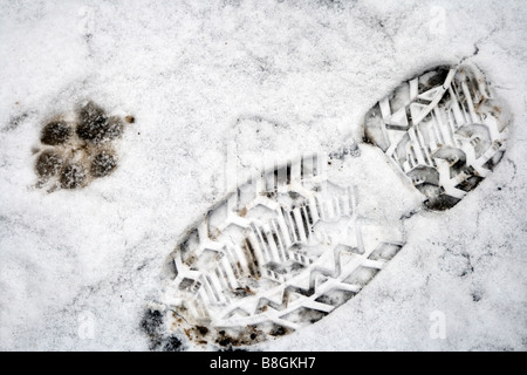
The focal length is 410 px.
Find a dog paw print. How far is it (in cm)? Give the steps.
Pixel: (79, 148)
Edges: (38, 183), (132, 116)
Size in pixels = sqrt((132 - 38)**2 + (183 - 116)**2) = 115 px
Actual size ~ 8.2 cm
Depth = focal length * actual size / size in pixels = 410 * 8.2 / 115 = 29.2 cm
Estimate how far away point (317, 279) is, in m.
0.283
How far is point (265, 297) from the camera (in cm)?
28.5
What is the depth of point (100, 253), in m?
0.294
